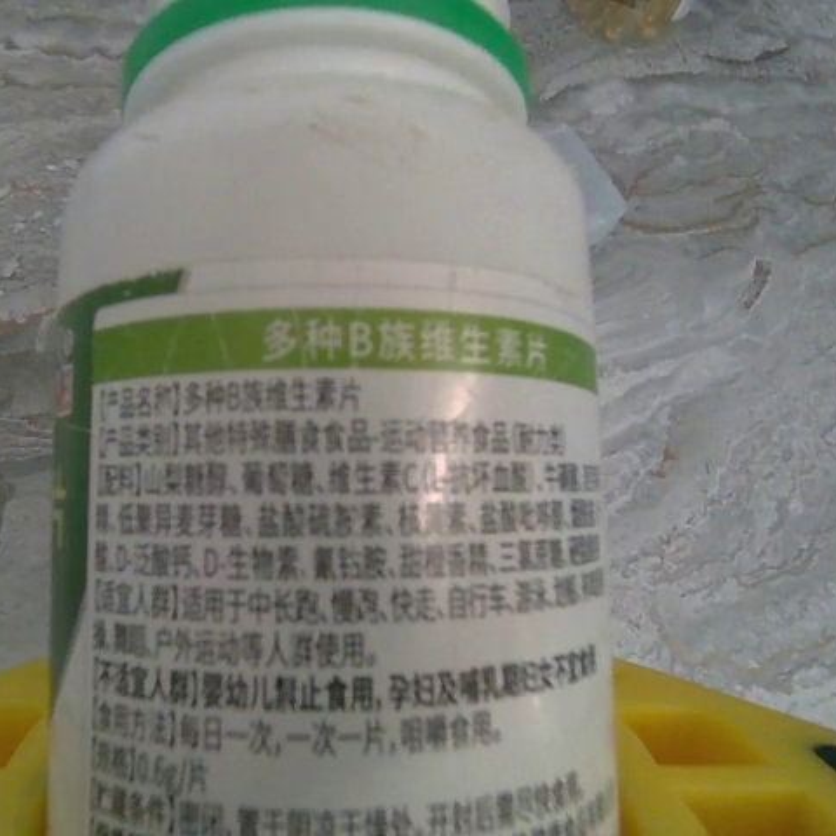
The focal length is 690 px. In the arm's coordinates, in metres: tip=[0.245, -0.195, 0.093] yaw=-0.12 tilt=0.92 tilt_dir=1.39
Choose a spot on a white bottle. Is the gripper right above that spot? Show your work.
White bottle: at (335, 436)
Where the gripper would land: (335, 676)
Error right in the picture: about -0.004 m
Error up in the picture: about 0.009 m
Picture right, in the arm's axes = (cos(yaw), sin(yaw)) = (cos(-0.12), sin(-0.12)) = (0.993, -0.120)
Picture up, in the arm's axes = (-sin(yaw), cos(yaw)) = (0.120, 0.993)
Move = error right * picture right + error up * picture up = -0.004 * (0.993, -0.120) + 0.009 * (0.120, 0.993) = (-0.003, 0.009) m
New position = tip + move = (0.245, -0.195) + (-0.003, 0.009) = (0.242, -0.186) m
Length of the move = sqrt((-0.003)^2 + 0.009^2) = 0.009 m
Lined up (within 0.02 m)? 0.009 < 0.02, so yes
